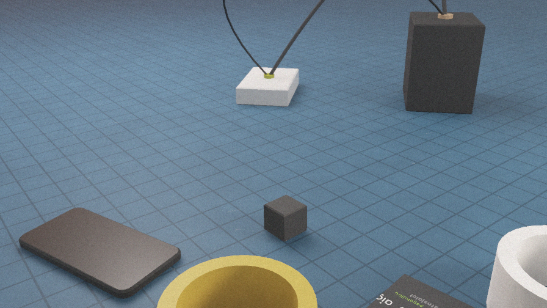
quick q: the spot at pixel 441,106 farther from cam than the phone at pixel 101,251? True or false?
True
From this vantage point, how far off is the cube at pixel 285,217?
About 0.446 m
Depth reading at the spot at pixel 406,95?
About 0.754 m
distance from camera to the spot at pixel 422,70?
About 0.730 m
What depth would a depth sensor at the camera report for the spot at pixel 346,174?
About 0.577 m
